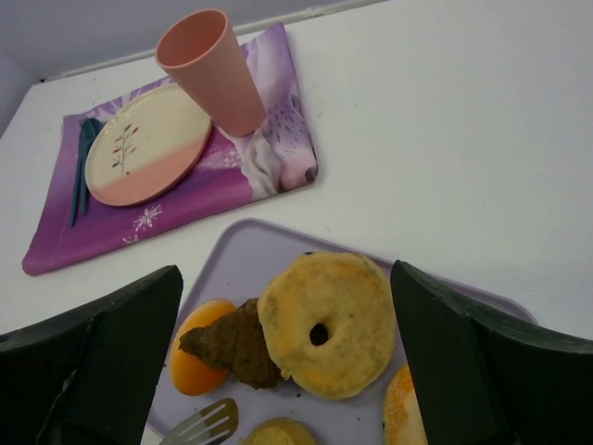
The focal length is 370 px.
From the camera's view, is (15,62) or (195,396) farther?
(15,62)

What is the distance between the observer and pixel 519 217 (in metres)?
0.31

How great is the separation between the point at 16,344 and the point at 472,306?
104 mm

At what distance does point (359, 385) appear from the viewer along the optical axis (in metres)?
0.26

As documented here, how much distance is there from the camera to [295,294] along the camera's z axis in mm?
275

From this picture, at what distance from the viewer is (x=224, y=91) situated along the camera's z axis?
1.305 feet

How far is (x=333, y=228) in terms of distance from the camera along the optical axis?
36.8cm

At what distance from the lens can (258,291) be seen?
36.2 centimetres

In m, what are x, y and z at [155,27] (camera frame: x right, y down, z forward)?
(-0.252, -0.347, 0.637)

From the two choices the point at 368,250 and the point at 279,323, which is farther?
the point at 368,250

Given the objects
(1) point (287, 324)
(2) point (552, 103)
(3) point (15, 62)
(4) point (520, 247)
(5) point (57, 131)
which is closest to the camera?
(1) point (287, 324)

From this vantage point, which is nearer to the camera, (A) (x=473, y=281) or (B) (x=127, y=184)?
(A) (x=473, y=281)

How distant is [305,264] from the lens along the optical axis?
28.3 centimetres

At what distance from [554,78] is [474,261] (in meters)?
0.21

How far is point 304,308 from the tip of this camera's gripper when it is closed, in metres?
0.13

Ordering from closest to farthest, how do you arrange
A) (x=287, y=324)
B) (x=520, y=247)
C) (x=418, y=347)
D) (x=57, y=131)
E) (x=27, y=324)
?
(x=418, y=347), (x=287, y=324), (x=520, y=247), (x=27, y=324), (x=57, y=131)

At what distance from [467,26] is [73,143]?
1.946ft

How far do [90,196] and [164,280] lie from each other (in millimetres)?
461

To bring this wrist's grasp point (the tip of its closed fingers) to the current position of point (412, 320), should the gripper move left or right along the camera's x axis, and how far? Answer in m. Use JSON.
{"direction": "right", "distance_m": 0.042}

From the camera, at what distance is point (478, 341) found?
7.4 cm

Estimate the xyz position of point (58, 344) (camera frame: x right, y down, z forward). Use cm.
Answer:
(-5.1, 2.5, 7.7)

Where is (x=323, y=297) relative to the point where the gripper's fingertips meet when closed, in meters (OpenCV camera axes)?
(0.024, 0.035, 0.126)

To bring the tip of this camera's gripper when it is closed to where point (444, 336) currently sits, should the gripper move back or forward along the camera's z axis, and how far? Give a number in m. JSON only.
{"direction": "back", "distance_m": 0.059}

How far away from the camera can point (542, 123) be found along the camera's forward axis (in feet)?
1.13

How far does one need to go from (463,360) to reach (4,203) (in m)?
0.72

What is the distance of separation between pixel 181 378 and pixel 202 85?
285mm

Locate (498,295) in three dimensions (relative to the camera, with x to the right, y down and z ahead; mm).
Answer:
(158, 55, 286)
